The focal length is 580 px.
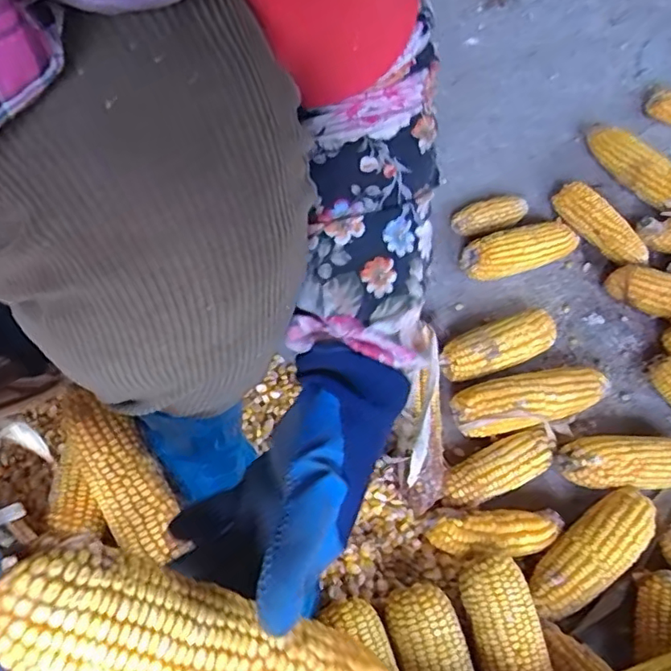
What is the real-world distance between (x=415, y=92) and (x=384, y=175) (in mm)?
51

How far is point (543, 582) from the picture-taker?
52.7 cm

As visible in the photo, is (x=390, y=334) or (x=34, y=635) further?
(x=390, y=334)

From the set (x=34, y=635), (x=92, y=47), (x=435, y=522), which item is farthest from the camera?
(x=435, y=522)

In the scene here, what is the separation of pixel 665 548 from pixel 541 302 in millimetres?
311

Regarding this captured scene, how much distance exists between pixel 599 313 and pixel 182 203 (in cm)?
68.3

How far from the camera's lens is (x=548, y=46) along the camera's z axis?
1.017 metres

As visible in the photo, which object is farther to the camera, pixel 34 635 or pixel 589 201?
pixel 589 201

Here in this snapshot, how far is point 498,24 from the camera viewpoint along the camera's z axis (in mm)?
1105

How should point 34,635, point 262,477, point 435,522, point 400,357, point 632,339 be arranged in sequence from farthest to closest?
1. point 632,339
2. point 435,522
3. point 262,477
4. point 400,357
5. point 34,635

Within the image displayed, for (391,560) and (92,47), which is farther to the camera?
(391,560)

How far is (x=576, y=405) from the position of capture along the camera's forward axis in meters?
0.631

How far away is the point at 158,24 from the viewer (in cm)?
16.6

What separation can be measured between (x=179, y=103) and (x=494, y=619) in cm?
46.8

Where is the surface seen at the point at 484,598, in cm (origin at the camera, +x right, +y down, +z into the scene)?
(12.5, 22.0, 49.1)

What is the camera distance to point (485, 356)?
642mm

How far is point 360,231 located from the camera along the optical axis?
328 millimetres

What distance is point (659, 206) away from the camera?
809mm

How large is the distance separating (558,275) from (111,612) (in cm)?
68.8

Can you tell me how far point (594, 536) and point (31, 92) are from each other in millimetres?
568

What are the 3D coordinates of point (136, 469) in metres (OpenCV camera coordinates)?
(-0.155, 0.104, 0.452)

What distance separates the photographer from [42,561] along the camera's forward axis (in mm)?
246

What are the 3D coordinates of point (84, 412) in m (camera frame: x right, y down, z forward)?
(-0.196, 0.060, 0.451)
